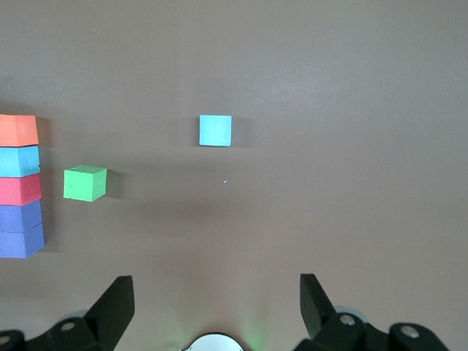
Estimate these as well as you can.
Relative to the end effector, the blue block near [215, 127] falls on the left.
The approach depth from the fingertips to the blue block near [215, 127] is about 15.8 in.
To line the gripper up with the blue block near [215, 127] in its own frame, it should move 1.0 in left and 4.3 in up.
